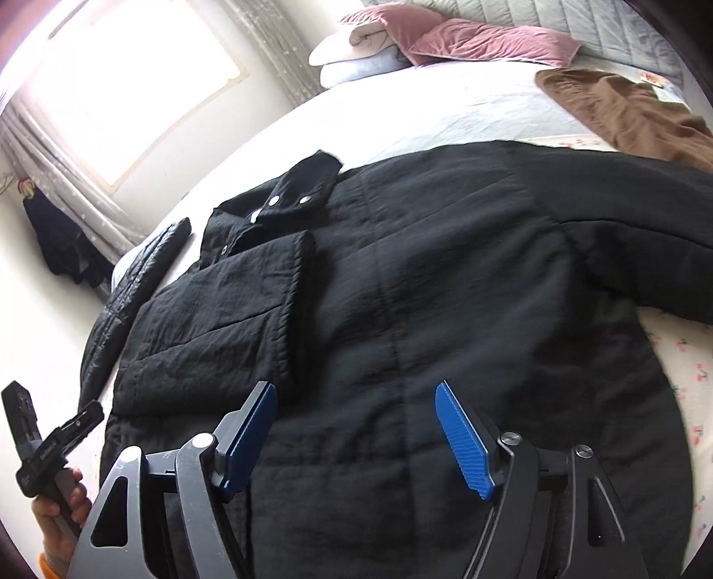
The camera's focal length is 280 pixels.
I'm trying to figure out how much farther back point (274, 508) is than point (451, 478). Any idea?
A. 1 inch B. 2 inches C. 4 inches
A.
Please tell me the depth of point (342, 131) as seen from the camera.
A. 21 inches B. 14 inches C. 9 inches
A.
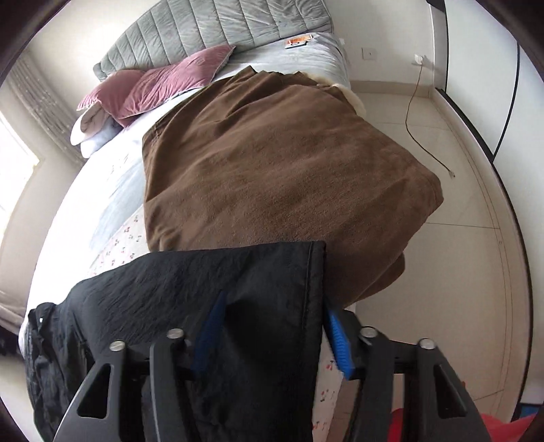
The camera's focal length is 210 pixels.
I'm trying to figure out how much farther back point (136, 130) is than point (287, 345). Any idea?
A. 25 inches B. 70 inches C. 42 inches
A.
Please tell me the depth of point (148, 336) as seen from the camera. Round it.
5 inches
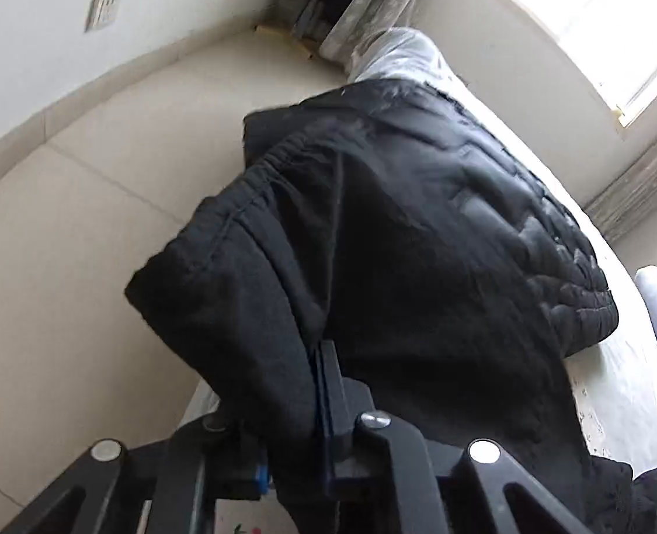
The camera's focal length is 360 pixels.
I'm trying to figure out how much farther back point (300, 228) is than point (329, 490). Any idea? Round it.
2 inches
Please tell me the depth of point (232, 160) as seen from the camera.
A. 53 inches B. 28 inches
B.
